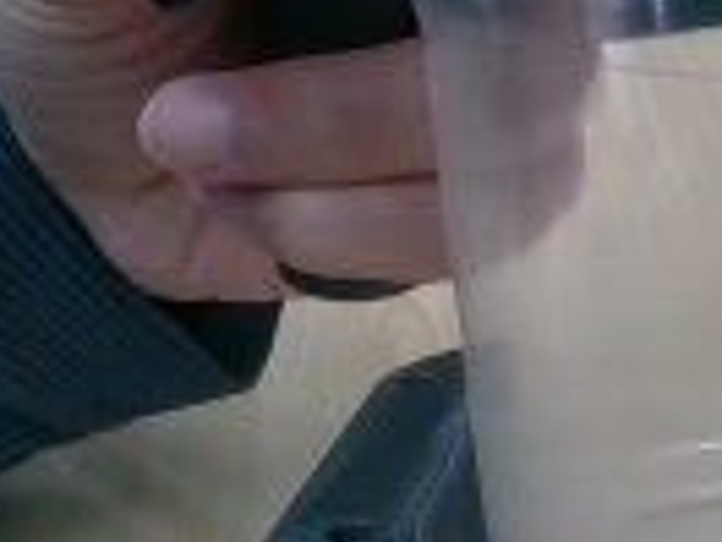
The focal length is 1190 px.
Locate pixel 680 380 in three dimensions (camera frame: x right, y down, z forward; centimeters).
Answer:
(2.0, 0.7, 7.1)

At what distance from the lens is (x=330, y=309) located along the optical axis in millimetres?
415

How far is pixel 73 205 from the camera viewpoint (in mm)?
225

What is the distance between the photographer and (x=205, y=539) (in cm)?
34.6

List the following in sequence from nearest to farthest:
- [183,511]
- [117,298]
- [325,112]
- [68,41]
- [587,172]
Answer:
[587,172], [325,112], [68,41], [117,298], [183,511]

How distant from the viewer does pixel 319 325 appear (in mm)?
409

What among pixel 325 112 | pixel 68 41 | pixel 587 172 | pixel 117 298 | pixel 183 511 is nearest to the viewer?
pixel 587 172

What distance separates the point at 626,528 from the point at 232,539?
27.7 centimetres

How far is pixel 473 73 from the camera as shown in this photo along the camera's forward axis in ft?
0.239

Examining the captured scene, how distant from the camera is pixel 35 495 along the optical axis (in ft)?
1.232

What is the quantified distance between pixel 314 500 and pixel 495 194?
25 mm

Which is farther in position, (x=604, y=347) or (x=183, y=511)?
(x=183, y=511)

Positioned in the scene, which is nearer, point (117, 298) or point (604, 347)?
point (604, 347)

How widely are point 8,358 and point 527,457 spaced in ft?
0.577

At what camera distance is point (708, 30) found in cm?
6.2

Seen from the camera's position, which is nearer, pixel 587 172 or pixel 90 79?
pixel 587 172

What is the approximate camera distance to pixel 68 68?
190 mm

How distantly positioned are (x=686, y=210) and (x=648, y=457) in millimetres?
17

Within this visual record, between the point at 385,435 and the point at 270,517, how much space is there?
261mm

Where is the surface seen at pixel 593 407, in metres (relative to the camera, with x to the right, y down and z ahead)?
(0.015, 0.009, 0.076)

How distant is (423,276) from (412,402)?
0.075m

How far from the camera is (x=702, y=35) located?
0.062 m

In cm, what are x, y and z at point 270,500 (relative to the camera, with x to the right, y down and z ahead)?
(-2.4, 6.6, 35.1)
